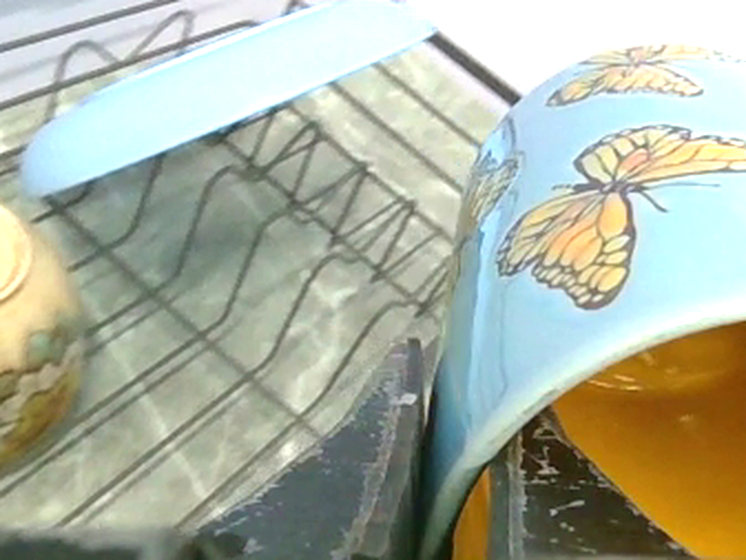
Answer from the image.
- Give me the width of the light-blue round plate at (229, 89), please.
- 3.4 cm
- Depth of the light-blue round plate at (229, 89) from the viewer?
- 37.0 cm
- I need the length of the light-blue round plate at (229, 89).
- 17.6 cm
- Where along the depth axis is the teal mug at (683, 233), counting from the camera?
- 10.7 cm
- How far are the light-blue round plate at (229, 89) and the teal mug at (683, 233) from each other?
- 29.9 cm
